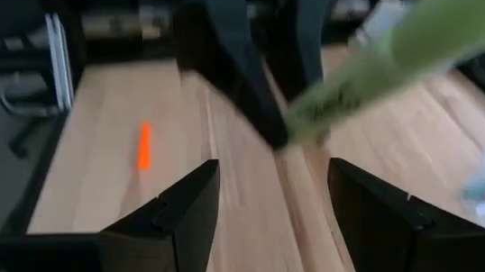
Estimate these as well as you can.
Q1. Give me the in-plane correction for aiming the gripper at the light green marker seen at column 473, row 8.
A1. The move is 29 mm right and 56 mm up.

